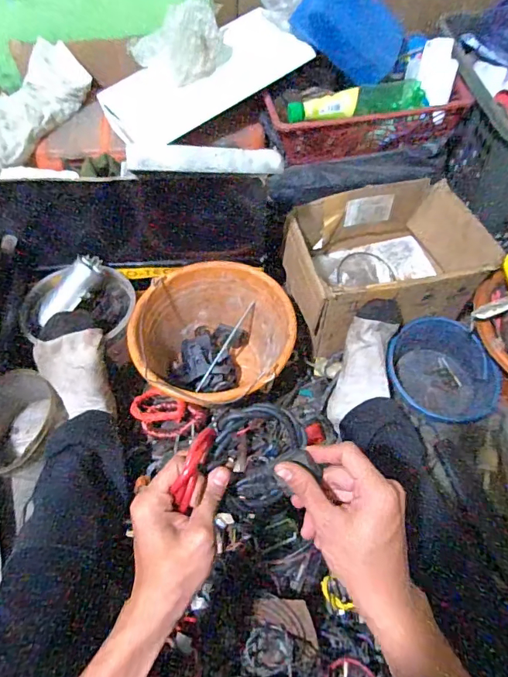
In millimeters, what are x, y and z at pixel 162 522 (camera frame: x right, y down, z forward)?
(-71, 142, 337)

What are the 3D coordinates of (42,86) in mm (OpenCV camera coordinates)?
(-375, -446, 759)

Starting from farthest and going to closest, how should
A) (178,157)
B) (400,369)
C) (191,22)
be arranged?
(400,369) > (191,22) > (178,157)

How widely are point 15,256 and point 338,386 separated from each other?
551mm

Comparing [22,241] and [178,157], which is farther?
[22,241]

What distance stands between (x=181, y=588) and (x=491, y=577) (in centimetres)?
55.1

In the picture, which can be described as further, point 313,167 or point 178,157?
point 313,167

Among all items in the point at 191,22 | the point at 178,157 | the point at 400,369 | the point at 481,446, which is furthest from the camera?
the point at 400,369

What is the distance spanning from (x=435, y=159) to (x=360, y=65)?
0.204 m

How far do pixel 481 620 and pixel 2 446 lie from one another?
79.2cm

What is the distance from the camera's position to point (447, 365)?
791mm

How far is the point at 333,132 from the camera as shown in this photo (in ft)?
2.368

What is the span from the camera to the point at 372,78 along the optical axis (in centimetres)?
73.2

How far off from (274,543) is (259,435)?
303 millimetres

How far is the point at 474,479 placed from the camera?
70.3 cm

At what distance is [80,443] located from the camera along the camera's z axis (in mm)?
608

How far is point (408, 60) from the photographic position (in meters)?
0.785

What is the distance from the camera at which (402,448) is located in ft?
2.490

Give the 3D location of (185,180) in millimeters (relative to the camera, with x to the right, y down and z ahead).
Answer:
(-116, -267, 730)

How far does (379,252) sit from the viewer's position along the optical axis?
0.867m

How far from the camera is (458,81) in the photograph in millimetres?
732

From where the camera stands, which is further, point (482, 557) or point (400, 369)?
point (400, 369)

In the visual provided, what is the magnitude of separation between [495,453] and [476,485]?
0.062 meters
